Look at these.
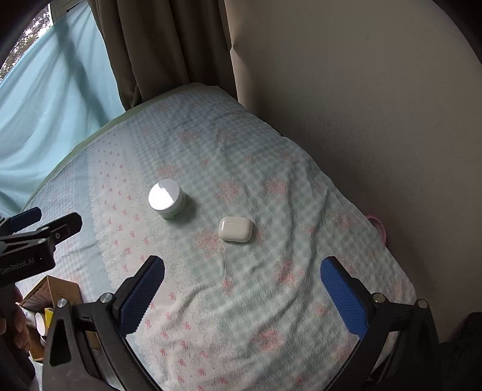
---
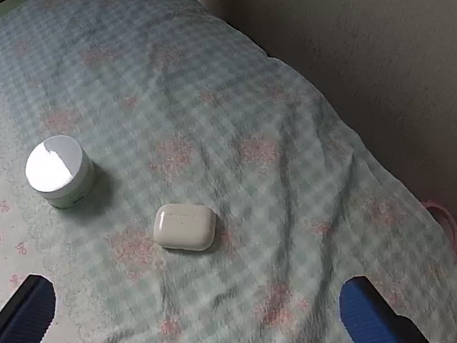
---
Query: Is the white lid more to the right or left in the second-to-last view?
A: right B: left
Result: B
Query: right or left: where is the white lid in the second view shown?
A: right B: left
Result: B
